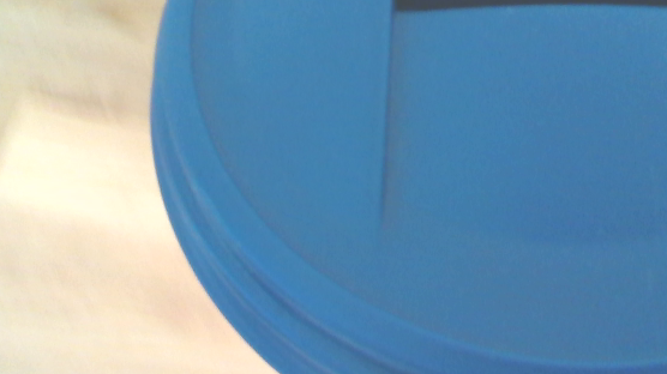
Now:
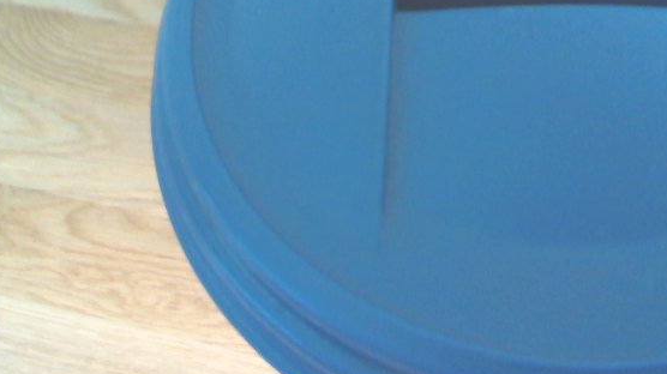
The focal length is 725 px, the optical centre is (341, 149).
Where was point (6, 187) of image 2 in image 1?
out of view
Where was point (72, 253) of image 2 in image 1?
out of view
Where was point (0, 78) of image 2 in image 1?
out of view
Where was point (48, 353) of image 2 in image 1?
out of view
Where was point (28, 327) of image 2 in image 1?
out of view
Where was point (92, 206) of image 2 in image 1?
out of view
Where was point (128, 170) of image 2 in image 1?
out of view
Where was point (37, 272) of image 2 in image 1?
out of view
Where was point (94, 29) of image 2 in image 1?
out of view
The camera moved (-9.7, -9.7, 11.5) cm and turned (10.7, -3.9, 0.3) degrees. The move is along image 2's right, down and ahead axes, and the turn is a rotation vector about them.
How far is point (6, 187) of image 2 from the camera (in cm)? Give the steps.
Match in image 1: out of view, so can't triangulate
Estimated depth ~ 34.8 cm
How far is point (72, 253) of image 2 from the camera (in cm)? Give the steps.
Match in image 1: out of view, so can't triangulate
Estimated depth ~ 33.1 cm
